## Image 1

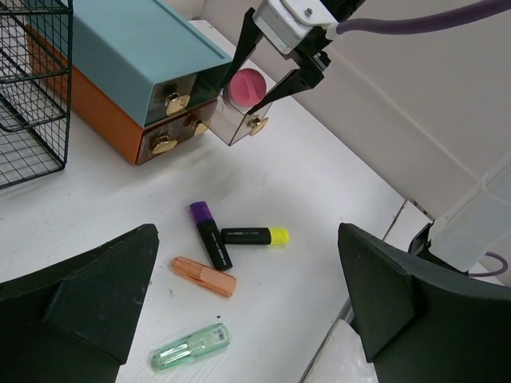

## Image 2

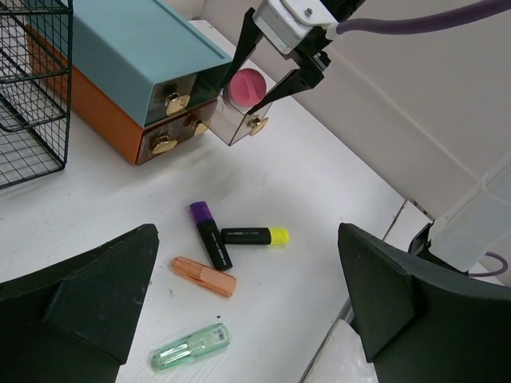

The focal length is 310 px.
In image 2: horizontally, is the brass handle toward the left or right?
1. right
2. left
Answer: 2
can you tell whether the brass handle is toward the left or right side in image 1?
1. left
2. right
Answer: 1
